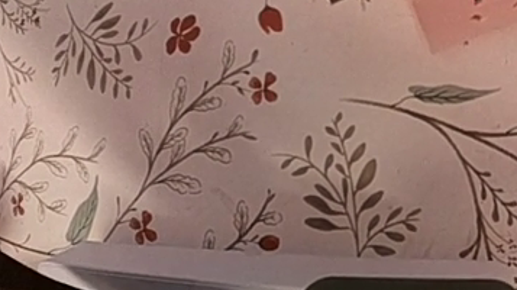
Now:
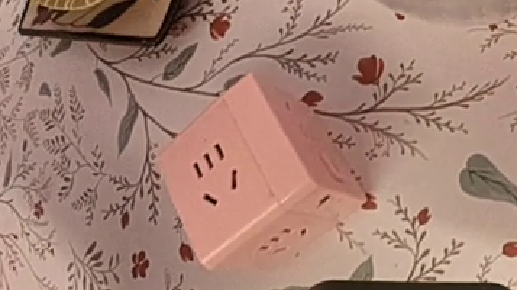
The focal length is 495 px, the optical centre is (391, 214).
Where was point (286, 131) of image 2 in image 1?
out of view
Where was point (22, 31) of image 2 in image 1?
out of view
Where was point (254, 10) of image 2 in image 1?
out of view
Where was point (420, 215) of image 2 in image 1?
out of view
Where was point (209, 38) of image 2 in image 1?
out of view
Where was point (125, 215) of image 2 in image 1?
out of view
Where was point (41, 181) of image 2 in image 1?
out of view
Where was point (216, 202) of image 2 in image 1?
out of view
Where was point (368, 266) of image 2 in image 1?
out of view
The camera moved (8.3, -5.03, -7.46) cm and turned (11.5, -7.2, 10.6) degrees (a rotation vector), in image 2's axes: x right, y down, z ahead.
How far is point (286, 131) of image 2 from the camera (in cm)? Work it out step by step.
Match in image 1: out of view, so can't triangulate
Depth by eye ≈ 18.1 cm
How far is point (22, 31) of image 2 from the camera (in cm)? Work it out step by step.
Match in image 1: out of view, so can't triangulate
Depth by eye ≈ 32.2 cm
